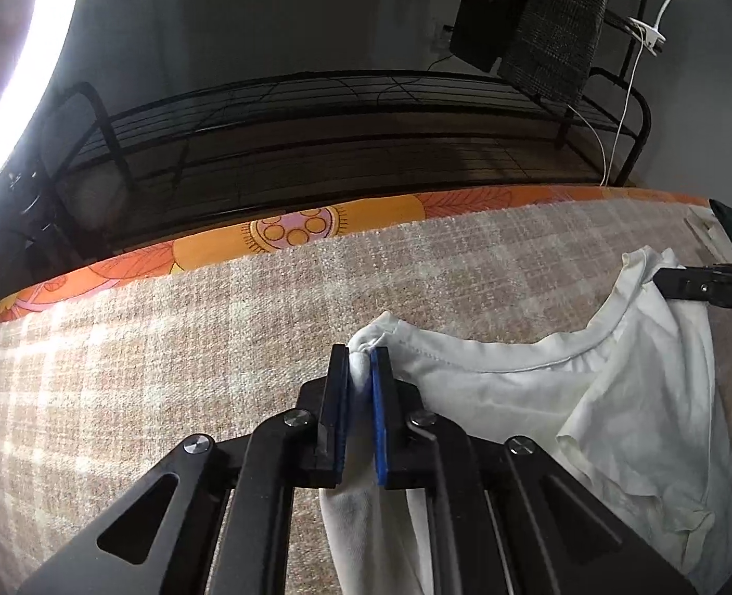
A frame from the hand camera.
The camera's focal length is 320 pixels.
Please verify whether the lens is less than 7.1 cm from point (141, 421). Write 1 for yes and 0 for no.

0

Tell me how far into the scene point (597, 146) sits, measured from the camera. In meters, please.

roughly 1.055 m

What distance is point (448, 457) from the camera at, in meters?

roughly 0.065 m

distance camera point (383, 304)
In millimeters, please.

roughly 154 mm

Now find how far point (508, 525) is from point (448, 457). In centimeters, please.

roughly 2.3 cm

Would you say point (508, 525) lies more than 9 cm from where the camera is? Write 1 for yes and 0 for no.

0

